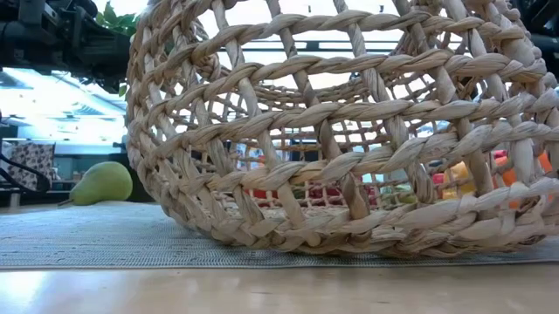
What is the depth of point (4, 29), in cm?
33.5
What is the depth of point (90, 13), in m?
0.40
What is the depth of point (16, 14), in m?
0.36
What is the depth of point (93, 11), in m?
0.40
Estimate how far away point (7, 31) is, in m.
0.34
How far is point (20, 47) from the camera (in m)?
0.34
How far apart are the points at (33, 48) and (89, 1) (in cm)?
10.0
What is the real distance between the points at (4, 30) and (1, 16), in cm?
4.9
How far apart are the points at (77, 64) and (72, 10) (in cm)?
6.6
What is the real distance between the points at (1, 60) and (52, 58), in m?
0.06
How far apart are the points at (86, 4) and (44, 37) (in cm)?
13.0
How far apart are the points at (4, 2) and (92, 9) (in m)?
0.09
